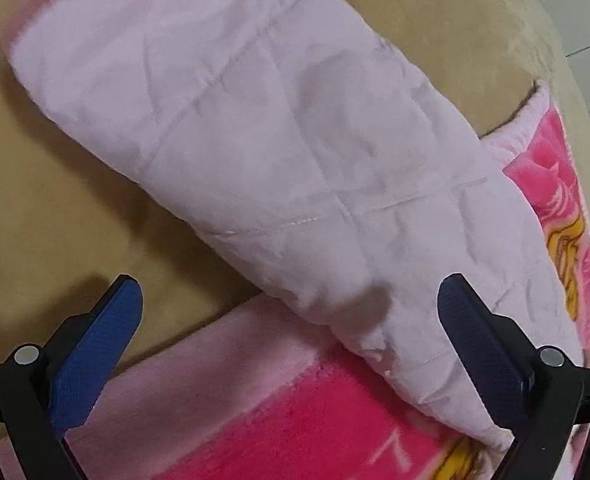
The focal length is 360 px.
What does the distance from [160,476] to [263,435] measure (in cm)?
4.5

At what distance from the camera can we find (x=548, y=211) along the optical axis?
1.162ft

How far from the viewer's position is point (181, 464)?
0.380 ft

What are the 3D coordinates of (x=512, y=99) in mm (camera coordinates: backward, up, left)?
(-392, 173, -292)

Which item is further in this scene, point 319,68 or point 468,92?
point 468,92

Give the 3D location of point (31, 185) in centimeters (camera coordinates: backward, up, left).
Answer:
(-11.0, 1.6, 9.9)

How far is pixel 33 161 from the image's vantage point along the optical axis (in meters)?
0.110

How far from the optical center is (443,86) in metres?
0.276

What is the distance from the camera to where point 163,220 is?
0.454 feet

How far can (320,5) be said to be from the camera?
0.527 feet

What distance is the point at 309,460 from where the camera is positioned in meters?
0.146

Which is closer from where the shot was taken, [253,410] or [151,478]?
[151,478]

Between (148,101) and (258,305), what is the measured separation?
0.089m

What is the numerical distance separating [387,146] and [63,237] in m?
0.140

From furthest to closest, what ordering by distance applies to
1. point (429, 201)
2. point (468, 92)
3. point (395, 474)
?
1. point (468, 92)
2. point (395, 474)
3. point (429, 201)

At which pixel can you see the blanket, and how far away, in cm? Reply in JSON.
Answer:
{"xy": [264, 453], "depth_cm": 13.5}

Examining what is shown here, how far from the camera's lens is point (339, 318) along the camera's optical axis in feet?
0.474

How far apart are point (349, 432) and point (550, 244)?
14.87 inches
